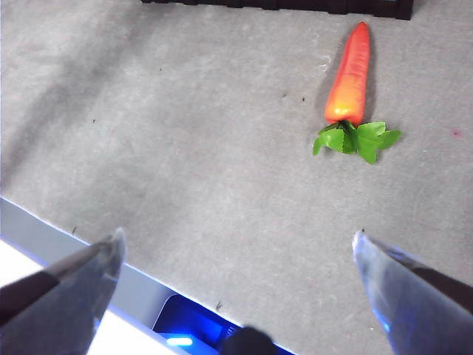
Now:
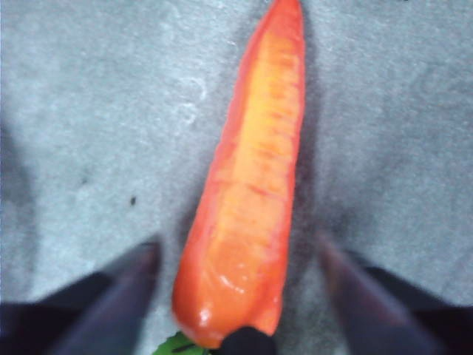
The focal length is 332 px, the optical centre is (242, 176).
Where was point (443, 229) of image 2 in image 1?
[429, 94]
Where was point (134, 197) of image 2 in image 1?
[303, 98]
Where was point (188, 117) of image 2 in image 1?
[324, 69]
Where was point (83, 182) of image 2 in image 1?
[284, 95]
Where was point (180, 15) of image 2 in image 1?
[319, 36]
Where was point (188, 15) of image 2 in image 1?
[322, 36]
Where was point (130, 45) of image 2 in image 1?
[300, 48]
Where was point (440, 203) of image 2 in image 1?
[428, 85]
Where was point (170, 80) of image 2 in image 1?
[316, 58]
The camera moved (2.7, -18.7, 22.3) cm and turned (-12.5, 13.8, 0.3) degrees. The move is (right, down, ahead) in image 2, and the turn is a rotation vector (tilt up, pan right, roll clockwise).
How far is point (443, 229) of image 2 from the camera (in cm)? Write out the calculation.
In image 1: (429, 94)
Lens distortion: small
Without the rotation = (429, 94) rotated by (12.5, -13.8, -0.3) degrees = (344, 23)
Parallax in y = 23 - 229 = -206 px
Pixels from centre = 23 - 176 = -153 px
Depth = (focal length * move down - pixels from centre * move ahead) / parallax = (332 * (-18.7) - (-153) * 22.3) / (-206) = (-6208.4 - (-3411.9)) / (-206) = -2796.5 / (-206) = 13.6 cm
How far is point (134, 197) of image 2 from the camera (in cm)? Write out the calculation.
In image 1: (303, 98)
Lens distortion: small
Without the rotation = (303, 98) rotated by (12.5, -13.8, -0.3) degrees = (223, 18)
Parallax in y = 18 - 197 = -179 px
Pixels from centre = 18 - 176 = -158 px
Depth = (focal length * move down - pixels from centre * move ahead) / parallax = (332 * (-18.7) - (-158) * 22.3) / (-179) = (-6208.4 - (-3523.4)) / (-179) = -2685 / (-179) = 15.0 cm
